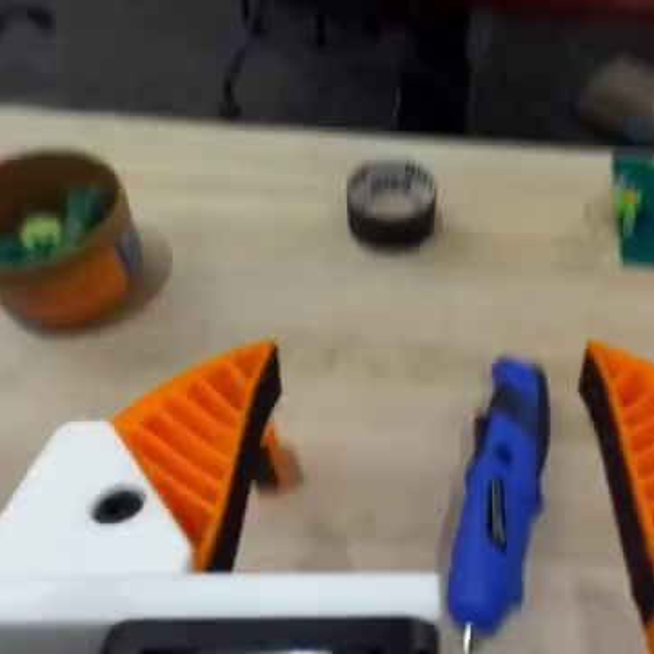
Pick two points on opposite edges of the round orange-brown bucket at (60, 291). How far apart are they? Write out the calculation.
Real size: about 15.4 cm
Opposite edges: (3, 162), (84, 324)
Size in pixels = sqrt((84 - 3)^2 + (324 - 162)^2) = 181 px
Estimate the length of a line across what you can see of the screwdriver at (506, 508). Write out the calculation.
Real size: about 4.9 cm
Opposite edges: (464, 501), (536, 513)
Size in pixels = sqrt((536 - 464)^2 + (513 - 501)^2) = 73 px
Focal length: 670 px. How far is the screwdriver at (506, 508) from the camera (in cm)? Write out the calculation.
Depth = focal length * real size / size in pixels = 670 * 4.9 / 73 = 45.0 cm
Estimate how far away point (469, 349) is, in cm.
56.2
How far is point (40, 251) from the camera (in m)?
0.549
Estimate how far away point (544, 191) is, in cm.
68.6
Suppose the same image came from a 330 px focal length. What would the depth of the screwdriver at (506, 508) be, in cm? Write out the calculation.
Depth = focal length * real size / size in pixels = 330 * 4.9 / 73 = 22.2 cm
